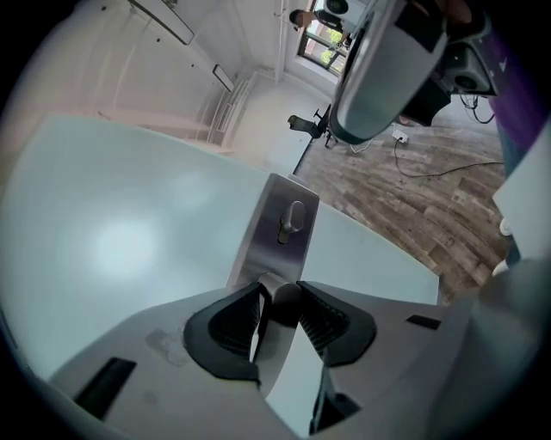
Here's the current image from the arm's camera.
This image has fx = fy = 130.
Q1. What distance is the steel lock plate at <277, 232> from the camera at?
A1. About 0.13 metres.

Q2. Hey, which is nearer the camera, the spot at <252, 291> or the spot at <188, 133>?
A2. The spot at <252, 291>.

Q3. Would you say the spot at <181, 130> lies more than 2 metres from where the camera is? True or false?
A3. True.

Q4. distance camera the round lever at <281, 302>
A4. About 0.08 metres.

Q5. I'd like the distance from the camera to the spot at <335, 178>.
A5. About 2.01 metres.

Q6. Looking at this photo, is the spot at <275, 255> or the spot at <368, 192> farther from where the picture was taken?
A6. The spot at <368, 192>.

